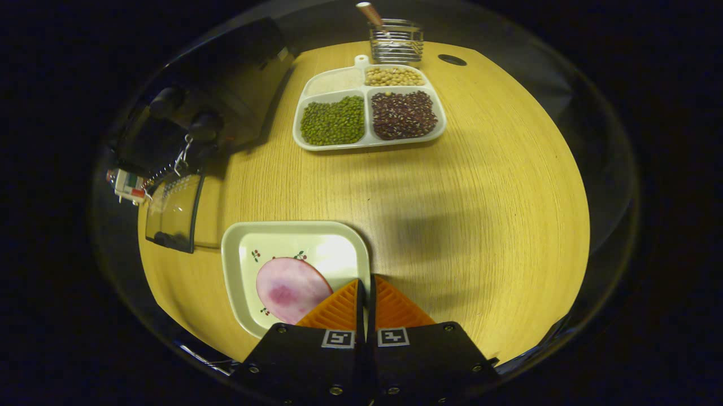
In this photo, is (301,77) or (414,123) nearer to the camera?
(414,123)

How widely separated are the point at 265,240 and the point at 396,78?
263mm

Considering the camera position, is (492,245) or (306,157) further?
(306,157)

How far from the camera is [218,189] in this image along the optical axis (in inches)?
7.42

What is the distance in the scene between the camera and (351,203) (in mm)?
161

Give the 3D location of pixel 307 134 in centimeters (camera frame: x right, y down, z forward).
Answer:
(-5.8, -8.6, 17.0)

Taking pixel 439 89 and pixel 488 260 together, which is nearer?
pixel 488 260

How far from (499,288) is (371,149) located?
0.678 feet

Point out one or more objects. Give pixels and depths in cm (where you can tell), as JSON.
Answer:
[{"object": "square cream plate", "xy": [282, 240], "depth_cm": 16.0}, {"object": "wire basket", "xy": [396, 42]}]

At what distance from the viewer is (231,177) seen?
7.43 inches

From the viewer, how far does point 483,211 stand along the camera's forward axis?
5.65 inches

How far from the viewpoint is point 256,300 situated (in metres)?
0.151

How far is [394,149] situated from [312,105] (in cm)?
11.6

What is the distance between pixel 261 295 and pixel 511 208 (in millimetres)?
275

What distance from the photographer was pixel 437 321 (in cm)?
12.9

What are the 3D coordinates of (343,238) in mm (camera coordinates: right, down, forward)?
(-16, 30, 153)

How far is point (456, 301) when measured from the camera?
0.130 metres

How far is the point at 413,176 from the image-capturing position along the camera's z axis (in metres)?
0.159
